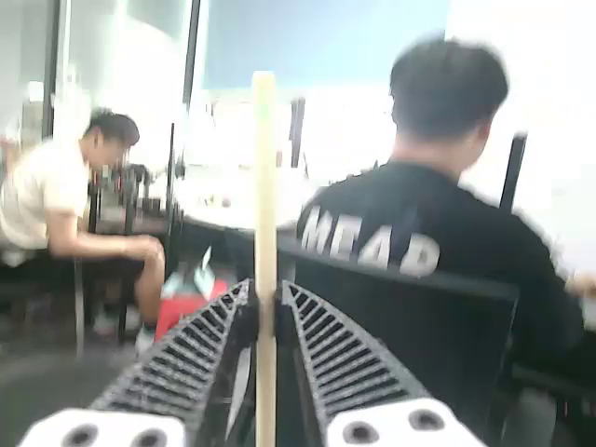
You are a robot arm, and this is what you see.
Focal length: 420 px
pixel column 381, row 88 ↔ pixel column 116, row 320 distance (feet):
5
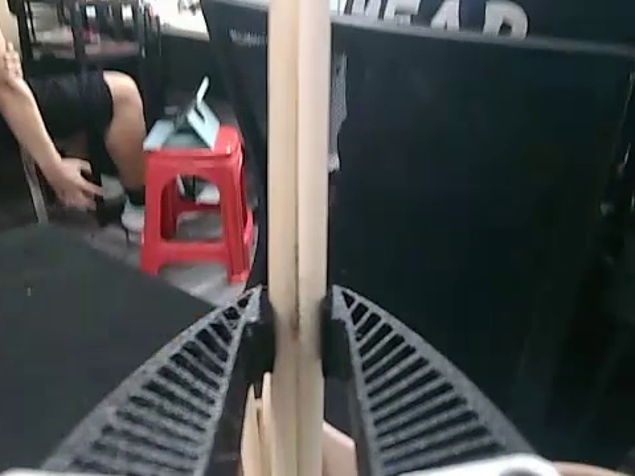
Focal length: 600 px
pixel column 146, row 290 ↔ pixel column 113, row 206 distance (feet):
5
